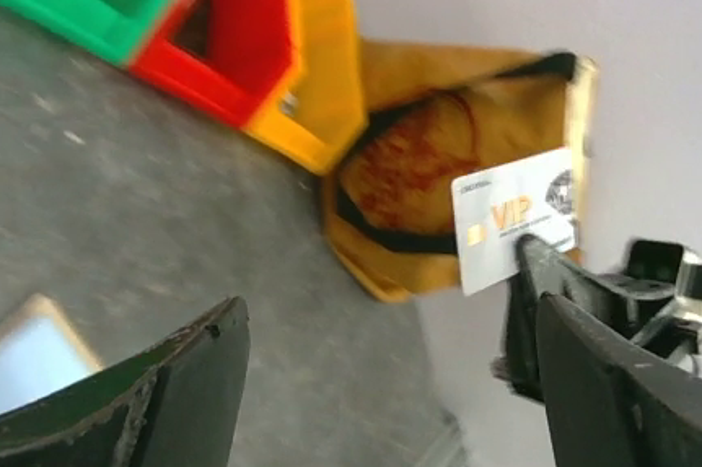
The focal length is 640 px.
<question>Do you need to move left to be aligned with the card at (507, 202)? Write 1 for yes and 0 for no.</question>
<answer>0</answer>
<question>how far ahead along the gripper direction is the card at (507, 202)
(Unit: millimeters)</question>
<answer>Approximately 122 millimetres.</answer>
